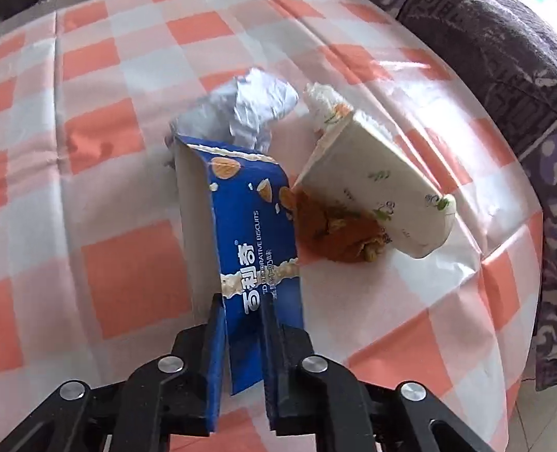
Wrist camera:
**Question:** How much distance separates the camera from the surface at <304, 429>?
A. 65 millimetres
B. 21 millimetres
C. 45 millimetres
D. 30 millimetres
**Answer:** A. 65 millimetres

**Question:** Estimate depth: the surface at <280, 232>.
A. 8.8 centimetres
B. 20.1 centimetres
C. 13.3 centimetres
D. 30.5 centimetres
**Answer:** C. 13.3 centimetres

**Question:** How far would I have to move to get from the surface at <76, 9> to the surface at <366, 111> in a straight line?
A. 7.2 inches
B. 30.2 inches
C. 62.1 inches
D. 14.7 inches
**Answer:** D. 14.7 inches

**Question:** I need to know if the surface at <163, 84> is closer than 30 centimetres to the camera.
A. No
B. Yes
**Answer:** B. Yes

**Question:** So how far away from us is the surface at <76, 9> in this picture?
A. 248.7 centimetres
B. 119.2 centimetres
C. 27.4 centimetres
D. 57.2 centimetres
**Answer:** C. 27.4 centimetres

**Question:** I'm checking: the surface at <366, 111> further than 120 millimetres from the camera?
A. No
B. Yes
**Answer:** B. Yes

